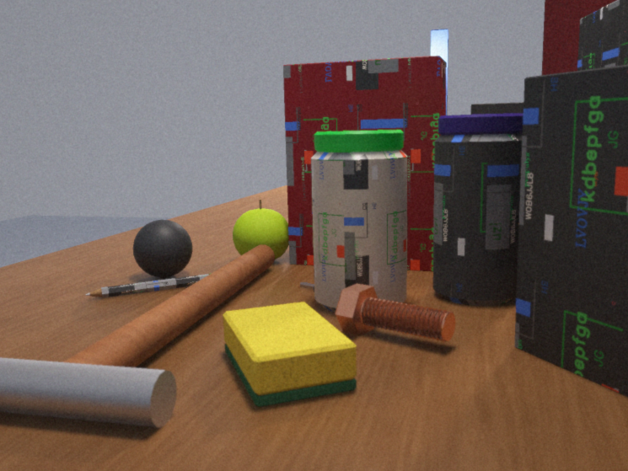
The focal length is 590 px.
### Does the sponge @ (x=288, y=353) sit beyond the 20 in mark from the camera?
No.

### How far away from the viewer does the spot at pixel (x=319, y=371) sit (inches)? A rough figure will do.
12 in.

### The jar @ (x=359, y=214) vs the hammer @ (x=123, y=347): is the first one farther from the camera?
Yes.

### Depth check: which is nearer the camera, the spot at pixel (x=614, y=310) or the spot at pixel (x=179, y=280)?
The spot at pixel (x=614, y=310).

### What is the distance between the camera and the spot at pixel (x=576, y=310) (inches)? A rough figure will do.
13 in.

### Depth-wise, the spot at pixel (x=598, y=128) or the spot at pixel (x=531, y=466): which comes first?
The spot at pixel (x=531, y=466).

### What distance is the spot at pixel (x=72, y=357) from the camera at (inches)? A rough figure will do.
12 in.

